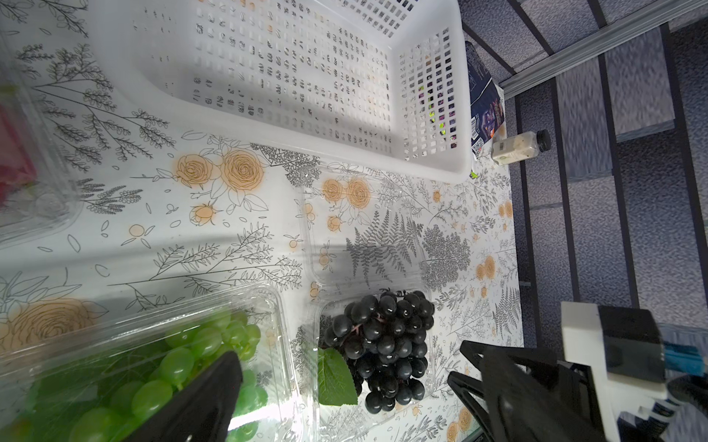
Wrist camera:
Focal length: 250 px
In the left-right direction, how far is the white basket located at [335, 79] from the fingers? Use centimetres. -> Approximately 2.9 centimetres left.
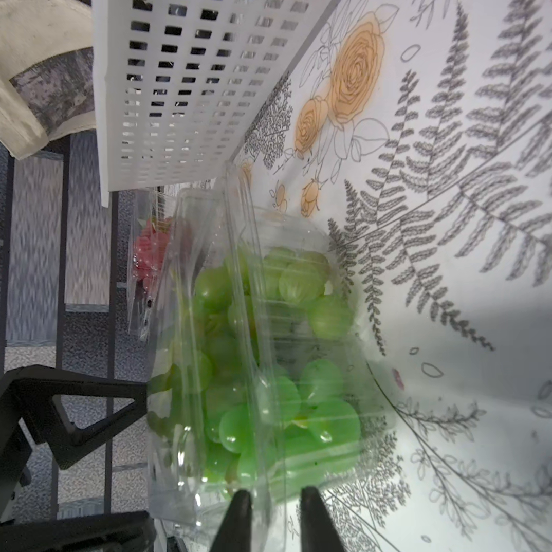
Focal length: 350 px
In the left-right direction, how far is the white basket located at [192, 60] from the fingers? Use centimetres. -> Approximately 4.2 centimetres left.
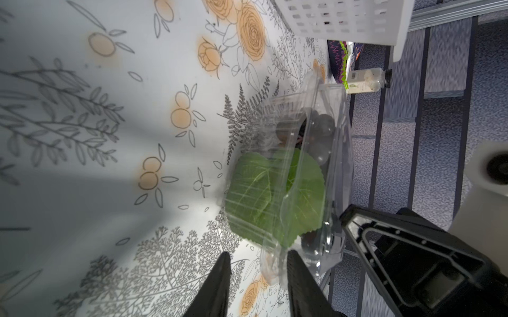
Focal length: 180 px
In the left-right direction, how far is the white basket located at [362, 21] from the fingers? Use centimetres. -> Approximately 8.5 centimetres right.
